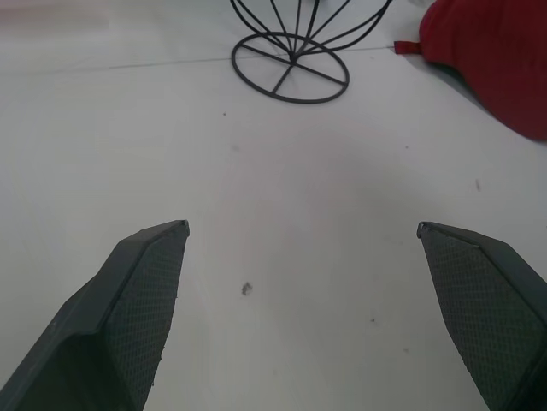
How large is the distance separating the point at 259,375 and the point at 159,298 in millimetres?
117

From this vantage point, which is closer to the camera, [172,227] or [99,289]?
[99,289]

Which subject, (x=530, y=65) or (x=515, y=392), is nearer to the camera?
(x=515, y=392)

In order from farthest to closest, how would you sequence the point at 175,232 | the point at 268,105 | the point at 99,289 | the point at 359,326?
the point at 268,105 → the point at 359,326 → the point at 175,232 → the point at 99,289

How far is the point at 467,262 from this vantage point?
7.9 centimetres

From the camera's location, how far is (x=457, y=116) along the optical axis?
1.174ft

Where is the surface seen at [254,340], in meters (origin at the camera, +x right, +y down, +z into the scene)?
(-0.011, 0.072, 0.183)

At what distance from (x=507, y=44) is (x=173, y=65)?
35.1 centimetres

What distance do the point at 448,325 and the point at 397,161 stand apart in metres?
0.230

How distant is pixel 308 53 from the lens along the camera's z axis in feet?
1.201

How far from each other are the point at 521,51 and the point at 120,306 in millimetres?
456

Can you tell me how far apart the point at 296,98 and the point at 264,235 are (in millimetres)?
161

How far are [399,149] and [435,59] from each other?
0.541ft

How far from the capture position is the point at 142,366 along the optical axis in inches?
2.66

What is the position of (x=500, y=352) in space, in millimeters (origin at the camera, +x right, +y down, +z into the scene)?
(45, 29, 67)

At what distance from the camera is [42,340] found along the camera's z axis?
0.187 ft

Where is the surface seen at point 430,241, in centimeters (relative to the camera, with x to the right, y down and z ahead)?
(4.5, 1.0, 9.6)

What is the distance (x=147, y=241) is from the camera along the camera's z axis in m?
0.077

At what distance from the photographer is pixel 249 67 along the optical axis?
0.338m

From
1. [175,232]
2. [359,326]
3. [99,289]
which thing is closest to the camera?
[99,289]

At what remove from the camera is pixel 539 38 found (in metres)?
0.349

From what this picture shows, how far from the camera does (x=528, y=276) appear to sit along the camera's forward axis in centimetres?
6.6
